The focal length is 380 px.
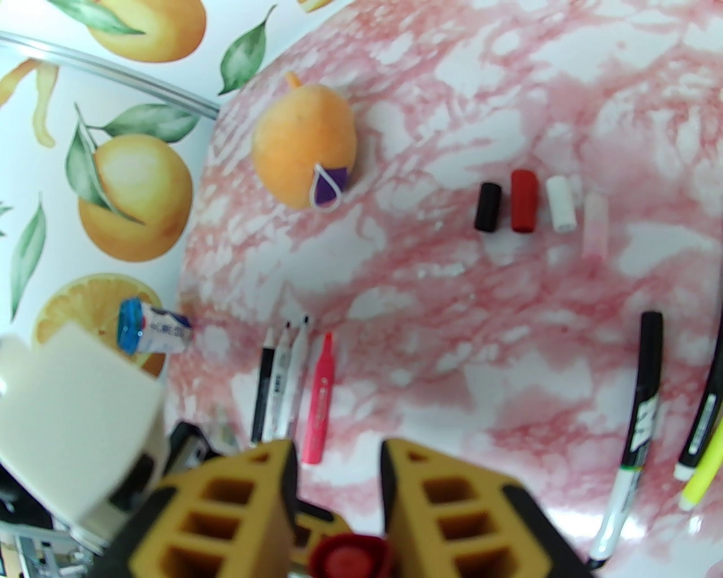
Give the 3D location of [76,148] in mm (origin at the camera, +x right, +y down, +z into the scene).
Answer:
(-541, -254, 594)

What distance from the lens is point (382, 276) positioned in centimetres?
29.6

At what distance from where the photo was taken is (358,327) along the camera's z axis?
30.2 cm

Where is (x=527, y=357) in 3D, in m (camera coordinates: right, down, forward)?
(0.109, 0.050, 0.196)

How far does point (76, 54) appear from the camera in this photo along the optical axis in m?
0.540

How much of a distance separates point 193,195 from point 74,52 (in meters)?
0.467

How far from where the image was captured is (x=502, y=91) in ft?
0.788

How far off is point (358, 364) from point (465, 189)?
0.156 metres

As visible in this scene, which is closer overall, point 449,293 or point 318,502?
point 449,293

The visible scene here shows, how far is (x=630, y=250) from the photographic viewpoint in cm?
15.9

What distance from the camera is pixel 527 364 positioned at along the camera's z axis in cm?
19.4

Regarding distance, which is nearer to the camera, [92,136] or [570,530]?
[570,530]

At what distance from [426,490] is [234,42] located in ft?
2.404

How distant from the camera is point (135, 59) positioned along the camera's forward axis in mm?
604

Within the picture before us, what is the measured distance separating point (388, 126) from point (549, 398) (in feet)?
0.864

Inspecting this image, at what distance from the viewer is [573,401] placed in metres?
0.167
